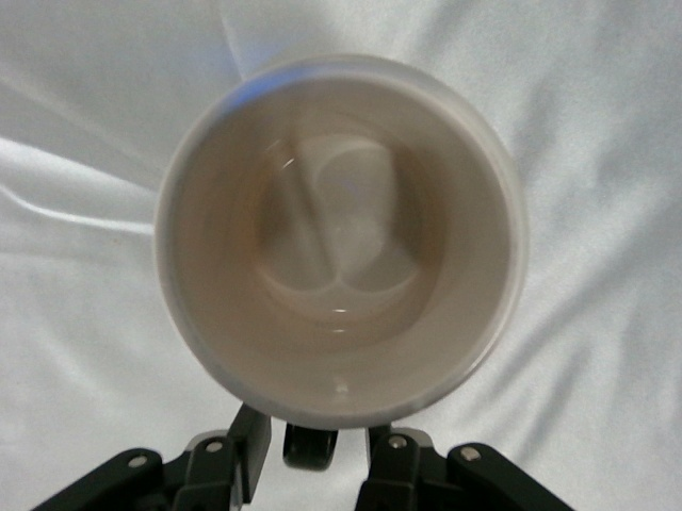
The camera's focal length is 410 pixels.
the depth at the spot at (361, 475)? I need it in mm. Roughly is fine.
200 millimetres, roughly.

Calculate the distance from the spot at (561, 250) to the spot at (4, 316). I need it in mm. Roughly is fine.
Approximately 256 millimetres.

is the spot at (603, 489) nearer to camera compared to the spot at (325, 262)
Nope.

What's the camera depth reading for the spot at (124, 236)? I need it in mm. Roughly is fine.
Maybe 182 millimetres.

